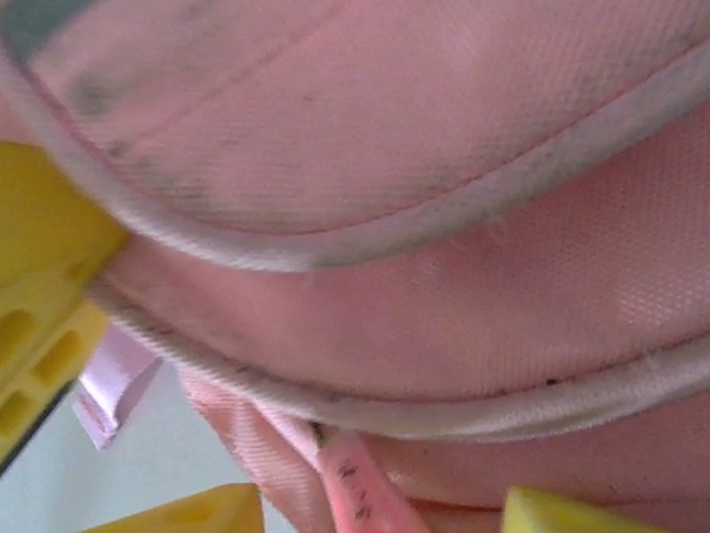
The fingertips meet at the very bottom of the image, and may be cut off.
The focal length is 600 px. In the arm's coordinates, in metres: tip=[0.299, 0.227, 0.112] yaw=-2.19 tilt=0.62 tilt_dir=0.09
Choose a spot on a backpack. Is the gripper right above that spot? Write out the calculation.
Backpack: at (386, 107)
Where the gripper would land: (383, 514)
Error right in the image ≈ 0.006 m
Error up in the image ≈ 0.059 m
Image right, in the arm's axes = (cos(yaw), sin(yaw)) = (cos(-2.19), sin(-2.19)) = (-0.580, -0.814)
Image up, in the arm's axes = (-sin(yaw), cos(yaw)) = (0.814, -0.580)
Move = error right × image right + error up × image up = 0.006 × (-0.580, -0.814) + 0.059 × (0.814, -0.580) = (0.045, -0.039) m
Target = tip + move = (0.299, 0.227) + (0.045, -0.039) = (0.344, 0.188) m
Length of the move = √(0.045² + (-0.039)²) = 0.060 m
Lined up (within 0.02 m)? 0.060 ≥ 0.02, so no
